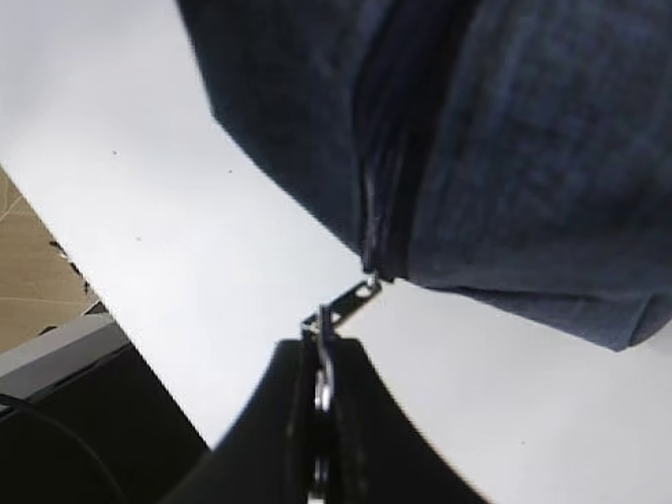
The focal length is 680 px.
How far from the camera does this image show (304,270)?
25.9 centimetres

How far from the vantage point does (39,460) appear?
1.774ft

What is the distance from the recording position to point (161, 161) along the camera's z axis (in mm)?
271

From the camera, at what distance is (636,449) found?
0.229 metres

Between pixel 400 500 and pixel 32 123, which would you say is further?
pixel 32 123

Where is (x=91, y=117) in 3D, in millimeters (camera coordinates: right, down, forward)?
(-101, -56, 280)

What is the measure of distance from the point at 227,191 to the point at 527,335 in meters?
0.124

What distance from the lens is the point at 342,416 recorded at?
0.296 feet

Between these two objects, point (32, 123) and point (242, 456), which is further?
point (32, 123)

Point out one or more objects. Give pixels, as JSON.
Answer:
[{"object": "zipper", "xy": [378, 227]}]

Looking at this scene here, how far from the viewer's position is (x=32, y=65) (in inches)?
11.37

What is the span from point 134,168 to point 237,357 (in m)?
0.087

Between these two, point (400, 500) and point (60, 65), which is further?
point (60, 65)

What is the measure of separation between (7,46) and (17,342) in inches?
33.86

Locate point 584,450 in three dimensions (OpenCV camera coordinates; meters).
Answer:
(0.084, 0.067, 0.234)

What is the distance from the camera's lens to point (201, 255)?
0.875ft

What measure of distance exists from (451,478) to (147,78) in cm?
23.8

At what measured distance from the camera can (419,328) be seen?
0.824 feet
